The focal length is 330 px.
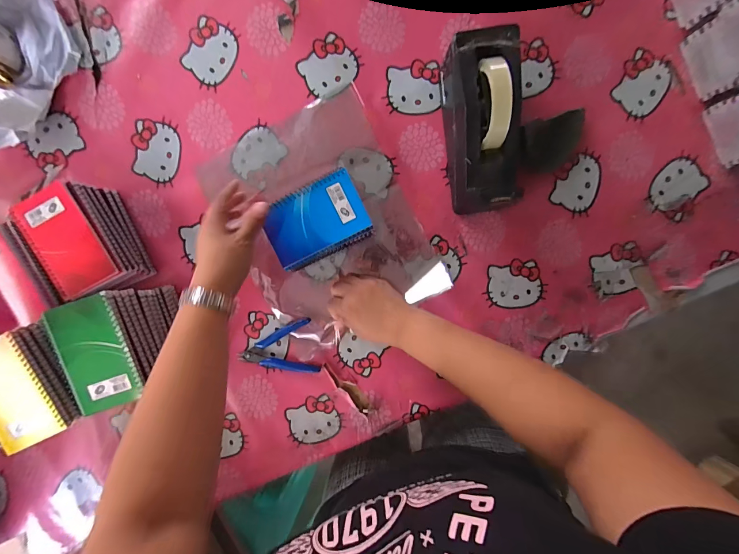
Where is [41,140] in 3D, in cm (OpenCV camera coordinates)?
(-47.2, -19.7, 47.9)

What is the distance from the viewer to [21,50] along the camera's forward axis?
454mm

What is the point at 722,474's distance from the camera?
107.7 cm

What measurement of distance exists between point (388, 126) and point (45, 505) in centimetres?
80.4

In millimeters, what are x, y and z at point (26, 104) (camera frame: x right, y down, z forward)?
(-475, -239, 461)

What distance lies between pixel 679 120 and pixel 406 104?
38.4 centimetres

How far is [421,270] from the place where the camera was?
489mm

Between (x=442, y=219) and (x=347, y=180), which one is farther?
(x=442, y=219)

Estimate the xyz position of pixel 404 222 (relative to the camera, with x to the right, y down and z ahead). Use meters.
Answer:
(0.051, -0.080, 0.492)

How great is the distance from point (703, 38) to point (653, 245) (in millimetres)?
268

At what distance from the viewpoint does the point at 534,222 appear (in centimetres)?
48.9

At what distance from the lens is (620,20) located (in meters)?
0.459

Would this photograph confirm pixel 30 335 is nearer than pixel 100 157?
Yes

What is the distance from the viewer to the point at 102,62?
0.469m

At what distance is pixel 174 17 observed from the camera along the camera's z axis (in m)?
0.461

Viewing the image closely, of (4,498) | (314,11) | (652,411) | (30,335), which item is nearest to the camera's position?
(30,335)

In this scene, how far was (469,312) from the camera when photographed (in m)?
0.501

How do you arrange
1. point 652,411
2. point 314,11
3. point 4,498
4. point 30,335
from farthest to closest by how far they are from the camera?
point 652,411
point 4,498
point 314,11
point 30,335

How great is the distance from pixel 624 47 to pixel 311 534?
0.680m

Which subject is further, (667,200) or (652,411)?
(652,411)

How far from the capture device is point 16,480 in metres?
0.528

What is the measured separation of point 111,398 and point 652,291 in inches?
29.51

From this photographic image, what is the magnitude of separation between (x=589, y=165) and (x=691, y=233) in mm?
182
